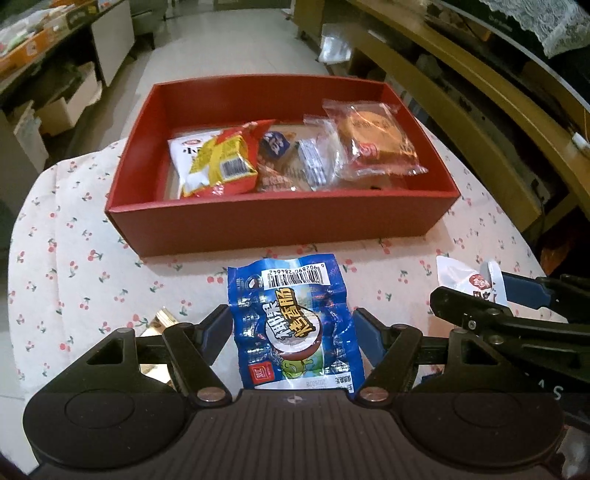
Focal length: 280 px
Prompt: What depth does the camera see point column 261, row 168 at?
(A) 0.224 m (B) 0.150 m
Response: (A)

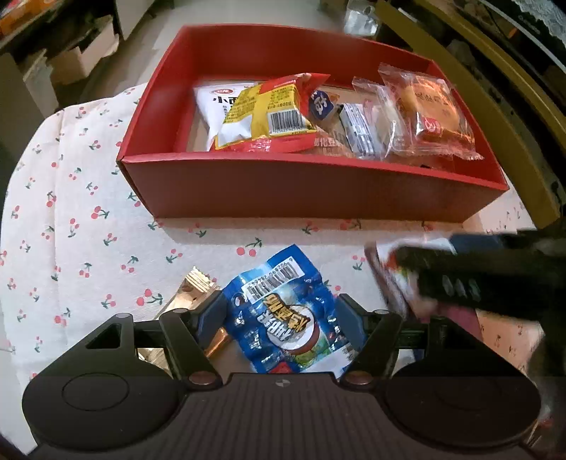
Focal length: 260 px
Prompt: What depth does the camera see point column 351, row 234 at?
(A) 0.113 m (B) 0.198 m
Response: (B)

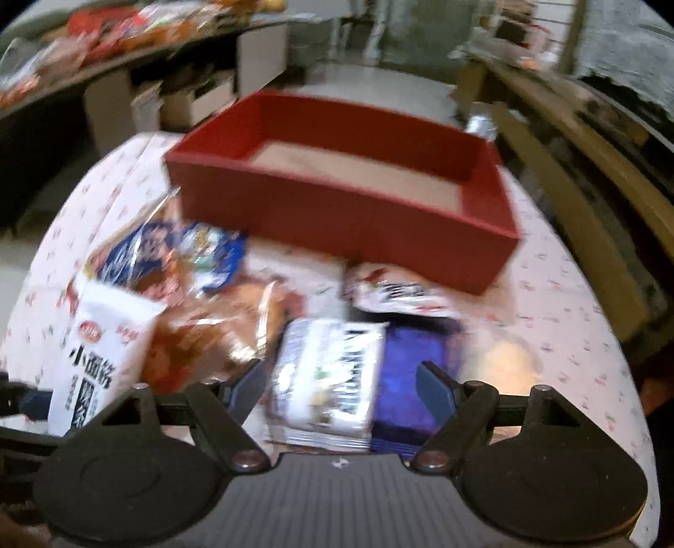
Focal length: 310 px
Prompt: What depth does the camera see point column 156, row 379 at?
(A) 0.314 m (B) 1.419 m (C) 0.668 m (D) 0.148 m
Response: (D)

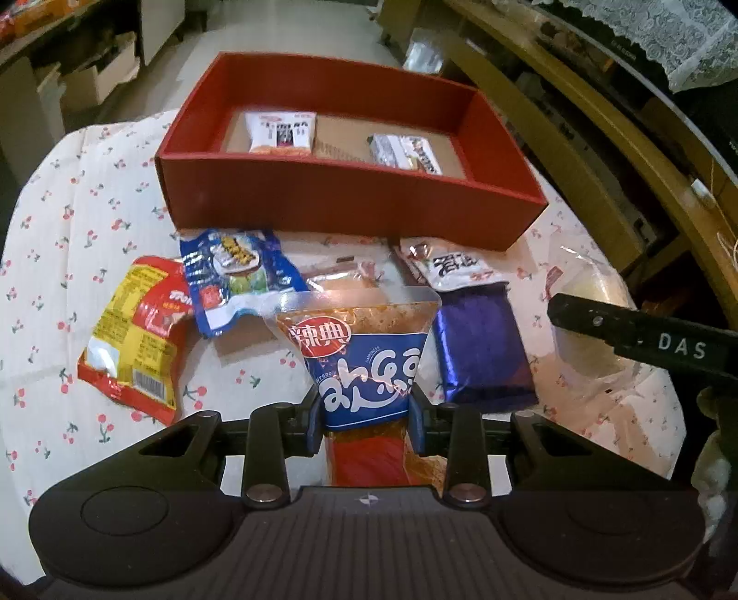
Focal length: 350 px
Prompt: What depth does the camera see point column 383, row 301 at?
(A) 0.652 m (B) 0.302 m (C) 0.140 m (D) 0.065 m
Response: (C)

